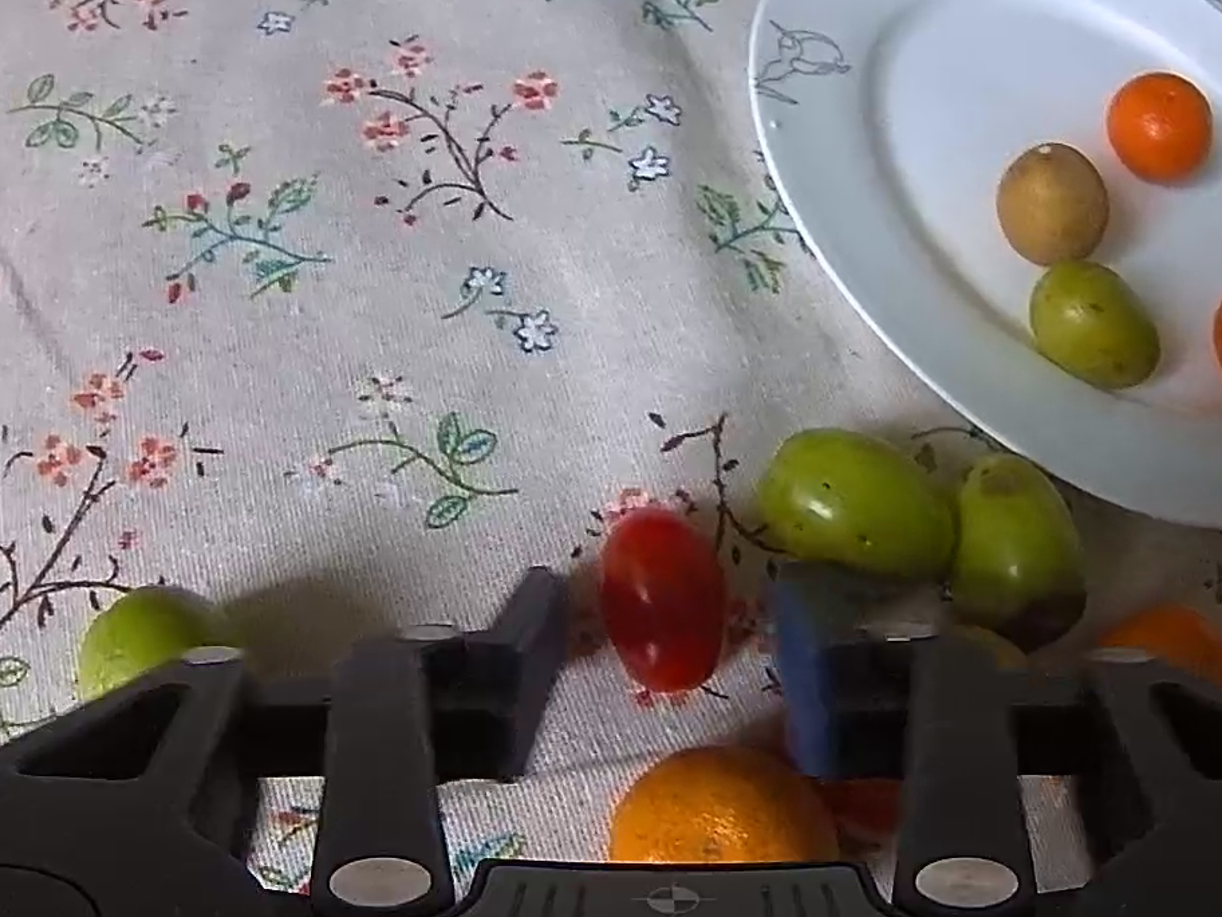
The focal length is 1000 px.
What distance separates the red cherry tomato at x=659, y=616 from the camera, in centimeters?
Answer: Estimated at 14.9 centimeters.
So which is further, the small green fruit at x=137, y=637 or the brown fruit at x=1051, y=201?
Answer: The brown fruit sits farther back.
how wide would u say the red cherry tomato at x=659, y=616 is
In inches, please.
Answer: I'd put it at 0.8 inches.
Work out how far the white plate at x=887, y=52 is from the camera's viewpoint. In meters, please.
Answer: Somewhere near 0.249 meters.
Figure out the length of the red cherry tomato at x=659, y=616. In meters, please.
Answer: Around 0.031 meters long.
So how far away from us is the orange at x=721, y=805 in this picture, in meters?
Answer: Its depth is about 0.132 meters.
